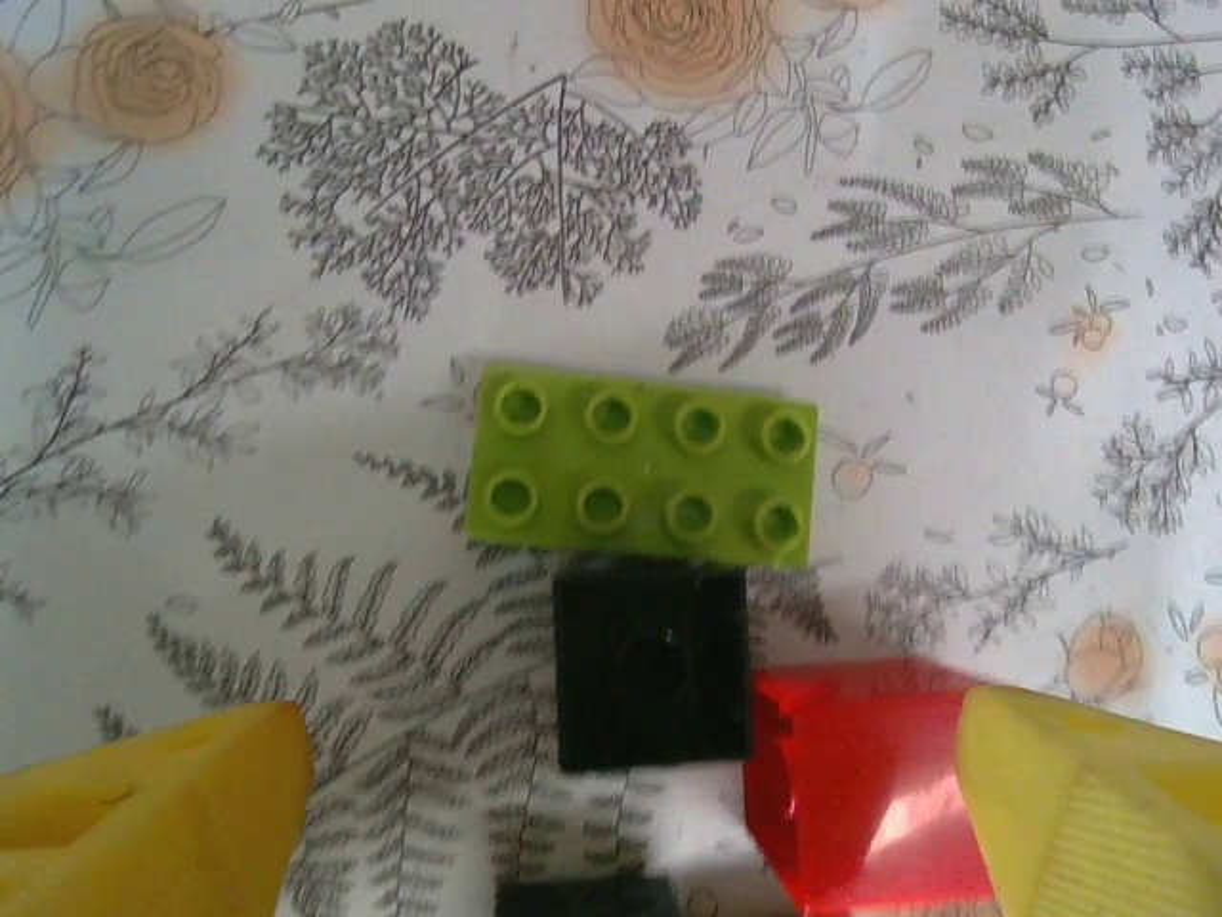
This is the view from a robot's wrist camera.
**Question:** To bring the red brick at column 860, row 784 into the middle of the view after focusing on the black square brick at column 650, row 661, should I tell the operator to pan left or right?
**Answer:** right

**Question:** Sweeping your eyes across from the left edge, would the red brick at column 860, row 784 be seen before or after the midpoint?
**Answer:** after

